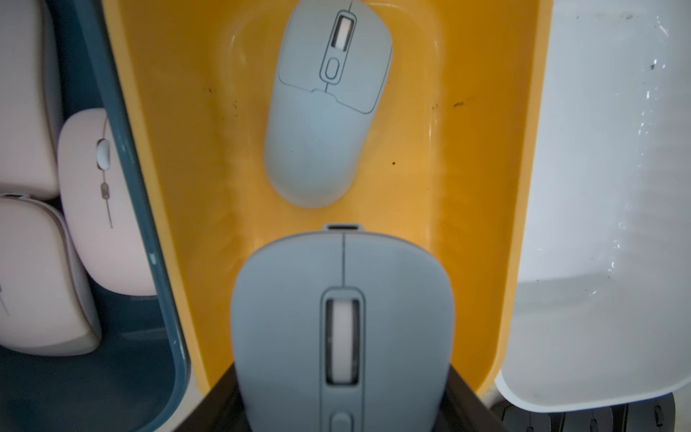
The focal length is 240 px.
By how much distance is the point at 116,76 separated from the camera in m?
0.087

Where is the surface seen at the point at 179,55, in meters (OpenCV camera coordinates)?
(-0.076, -0.068, 0.113)

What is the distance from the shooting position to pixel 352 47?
117 millimetres

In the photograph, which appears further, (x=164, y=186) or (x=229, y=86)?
(x=229, y=86)

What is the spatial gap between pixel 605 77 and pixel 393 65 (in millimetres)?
150

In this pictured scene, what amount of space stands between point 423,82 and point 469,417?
0.513ft

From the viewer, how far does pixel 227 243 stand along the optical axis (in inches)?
5.96

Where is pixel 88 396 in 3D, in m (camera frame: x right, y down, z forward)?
(-0.157, 0.107, 0.149)

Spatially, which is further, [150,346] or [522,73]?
[150,346]

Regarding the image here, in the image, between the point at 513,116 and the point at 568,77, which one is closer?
the point at 513,116

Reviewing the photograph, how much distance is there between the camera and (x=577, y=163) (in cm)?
17.9

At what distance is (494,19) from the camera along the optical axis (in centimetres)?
10.7

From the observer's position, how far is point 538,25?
3.60 inches

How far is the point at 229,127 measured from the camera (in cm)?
15.0

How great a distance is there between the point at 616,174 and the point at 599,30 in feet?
0.320

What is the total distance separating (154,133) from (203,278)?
0.223 ft

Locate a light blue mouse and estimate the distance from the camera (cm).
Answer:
[342, 328], 5.9 cm

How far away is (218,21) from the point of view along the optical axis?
0.131 meters
